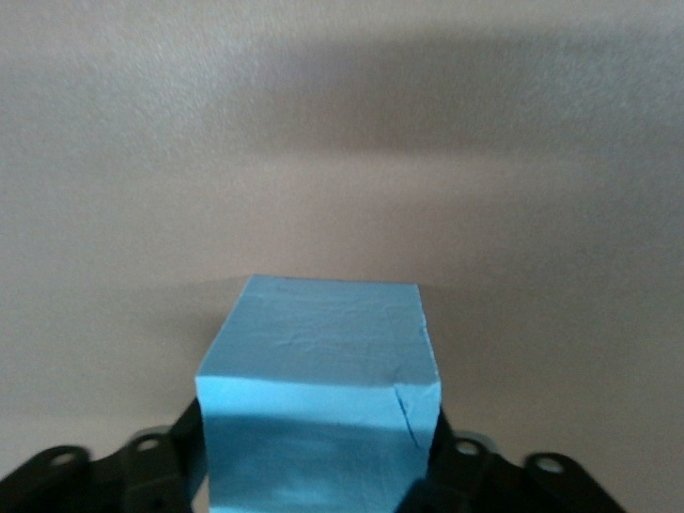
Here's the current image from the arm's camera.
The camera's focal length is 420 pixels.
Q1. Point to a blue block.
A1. (321, 354)

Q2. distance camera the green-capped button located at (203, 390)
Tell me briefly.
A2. I don't see the green-capped button anywhere in the frame.

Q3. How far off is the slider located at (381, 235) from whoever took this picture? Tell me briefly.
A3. I can't see the slider here.

